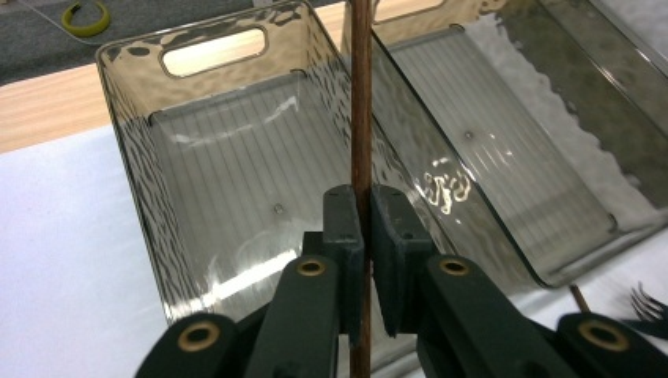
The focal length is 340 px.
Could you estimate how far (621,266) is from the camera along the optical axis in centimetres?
27.7

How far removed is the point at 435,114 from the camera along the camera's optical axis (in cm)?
32.2

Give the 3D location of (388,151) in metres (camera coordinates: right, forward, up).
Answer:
(0.035, 0.223, 0.024)

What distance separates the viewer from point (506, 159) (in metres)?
0.307

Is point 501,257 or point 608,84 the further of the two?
point 608,84

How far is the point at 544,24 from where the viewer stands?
0.289 meters

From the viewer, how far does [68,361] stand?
0.217m

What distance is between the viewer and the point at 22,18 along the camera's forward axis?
1.226 meters

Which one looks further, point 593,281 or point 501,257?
point 593,281

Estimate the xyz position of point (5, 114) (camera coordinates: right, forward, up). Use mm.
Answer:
(-288, 298, 66)

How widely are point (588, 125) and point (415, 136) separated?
15.6cm

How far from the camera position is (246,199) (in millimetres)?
271

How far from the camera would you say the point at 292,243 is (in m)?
0.259

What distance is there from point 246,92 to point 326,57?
0.297 ft

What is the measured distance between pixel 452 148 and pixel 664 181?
0.546 ft

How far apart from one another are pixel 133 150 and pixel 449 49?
312 mm

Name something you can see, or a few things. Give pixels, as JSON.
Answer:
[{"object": "thin brown stick", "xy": [361, 101]}]

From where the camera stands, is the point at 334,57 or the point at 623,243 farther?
the point at 623,243
